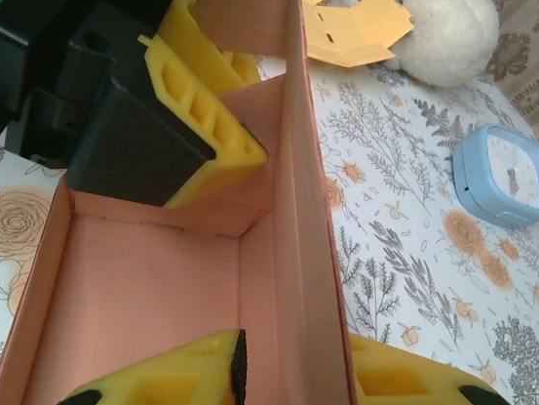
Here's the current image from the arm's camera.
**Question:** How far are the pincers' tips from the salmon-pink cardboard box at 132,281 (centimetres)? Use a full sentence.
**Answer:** The distance from the fingertips to the salmon-pink cardboard box at 132,281 is 11.8 centimetres.

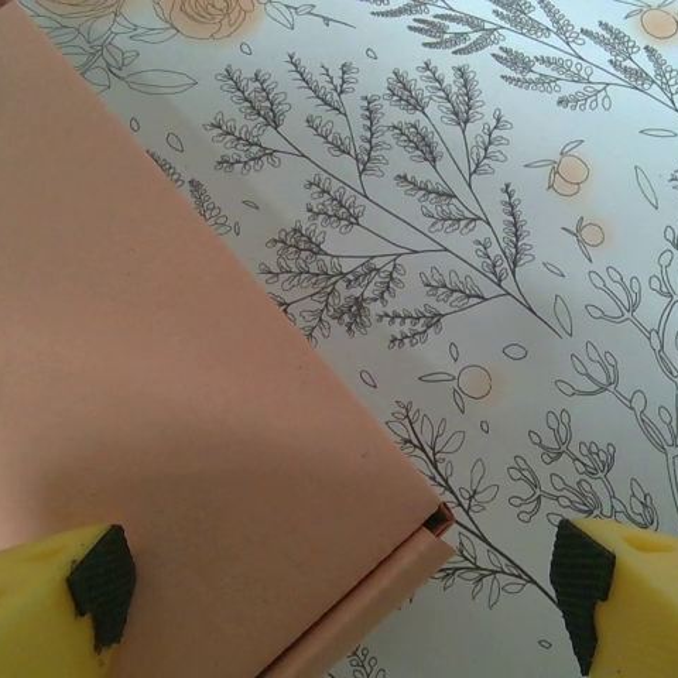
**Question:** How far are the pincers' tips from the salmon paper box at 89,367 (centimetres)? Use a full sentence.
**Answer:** The distance from the fingertips to the salmon paper box at 89,367 is 5.7 centimetres.

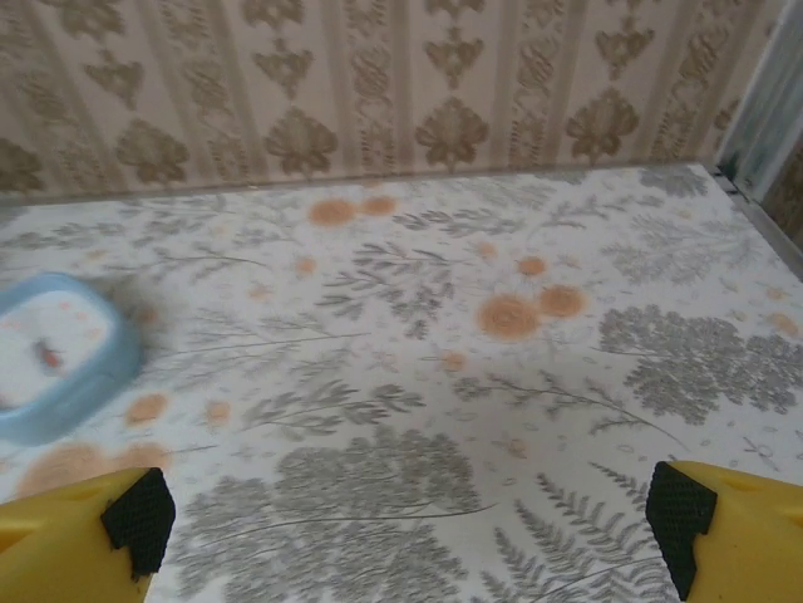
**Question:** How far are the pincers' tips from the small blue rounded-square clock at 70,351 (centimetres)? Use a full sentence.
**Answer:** The distance from the fingertips to the small blue rounded-square clock at 70,351 is 28.0 centimetres.

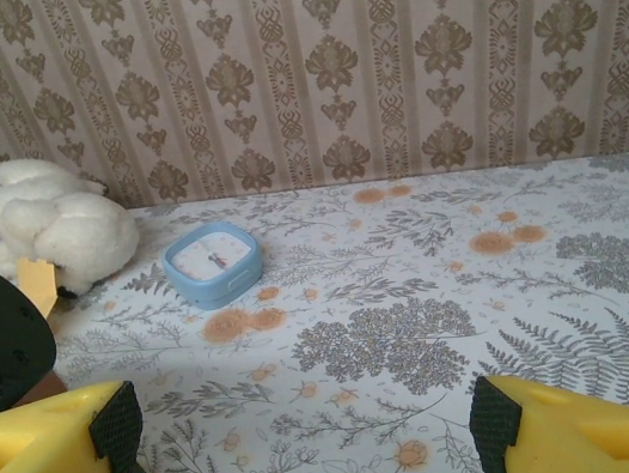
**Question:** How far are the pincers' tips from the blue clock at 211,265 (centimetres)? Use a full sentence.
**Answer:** The distance from the fingertips to the blue clock at 211,265 is 41.0 centimetres.

